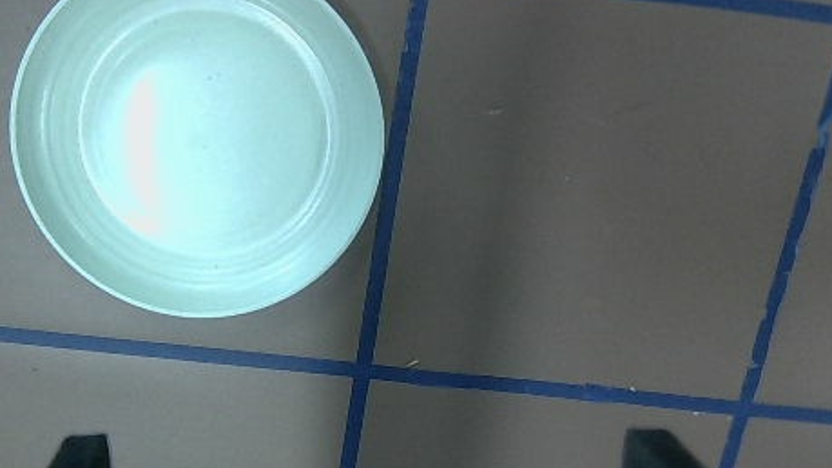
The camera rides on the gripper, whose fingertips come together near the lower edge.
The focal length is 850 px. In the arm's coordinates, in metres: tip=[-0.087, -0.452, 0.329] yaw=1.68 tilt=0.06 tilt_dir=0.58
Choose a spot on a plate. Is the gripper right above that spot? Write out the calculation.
Plate: pixel (194, 127)
Going straight down, the gripper lands at: (321, 162)
Gap right in the image ≈ -0.069 m
Gap up in the image ≈ 0.021 m
Image right, in the arm's axes = (cos(yaw), sin(yaw)) = (cos(1.68), sin(1.68)) = (-0.109, 0.994)
Image up, in the arm's axes = (-sin(yaw), cos(yaw)) = (-0.994, -0.109)
Move = gap right * image right + gap up * image up = -0.069 * (-0.109, 0.994) + 0.021 * (-0.994, -0.109) = (-0.013, -0.071) m
New position = tip + move = (-0.087, -0.452) + (-0.013, -0.071) = (-0.100, -0.523) m
Length of the move = sqrt((-0.013)^2 + (-0.071)^2) = 0.072 m
Lined up (within 0.02 m)? 0.072 >= 0.02, so no
